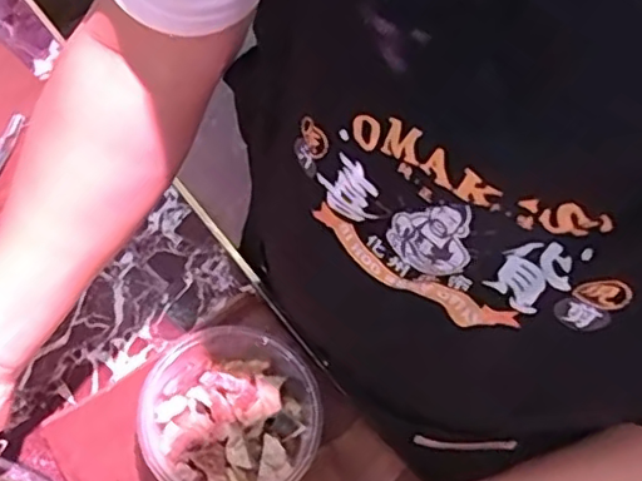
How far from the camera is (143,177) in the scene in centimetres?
44.5

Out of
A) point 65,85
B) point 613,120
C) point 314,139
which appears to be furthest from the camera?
point 65,85

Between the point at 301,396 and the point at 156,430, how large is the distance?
11.8cm

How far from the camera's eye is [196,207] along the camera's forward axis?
710 mm

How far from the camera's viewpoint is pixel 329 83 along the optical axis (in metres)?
0.315

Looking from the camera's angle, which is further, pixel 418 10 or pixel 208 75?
pixel 208 75

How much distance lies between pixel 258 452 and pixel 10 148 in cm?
40.9

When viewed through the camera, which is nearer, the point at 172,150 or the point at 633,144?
the point at 633,144

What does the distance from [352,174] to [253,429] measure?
28.4 centimetres

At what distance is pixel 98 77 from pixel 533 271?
266 millimetres

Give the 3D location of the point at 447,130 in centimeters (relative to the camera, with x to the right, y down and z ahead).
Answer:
(4.7, -4.2, 28.1)

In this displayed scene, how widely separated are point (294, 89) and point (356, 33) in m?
0.063

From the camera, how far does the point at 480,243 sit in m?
0.316

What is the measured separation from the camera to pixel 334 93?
1.038 feet

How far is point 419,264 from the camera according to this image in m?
0.345

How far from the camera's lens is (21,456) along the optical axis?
1.868ft

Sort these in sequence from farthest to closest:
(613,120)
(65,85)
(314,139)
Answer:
(65,85) > (314,139) > (613,120)

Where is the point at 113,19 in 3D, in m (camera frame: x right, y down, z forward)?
(-0.122, -0.130, 0.403)

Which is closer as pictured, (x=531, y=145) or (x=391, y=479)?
(x=531, y=145)

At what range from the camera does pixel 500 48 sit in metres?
0.258

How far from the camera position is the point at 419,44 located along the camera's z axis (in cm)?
27.2

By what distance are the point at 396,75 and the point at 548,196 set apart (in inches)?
2.86

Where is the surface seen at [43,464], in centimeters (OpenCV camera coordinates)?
(-23.3, 18.9, 56.8)
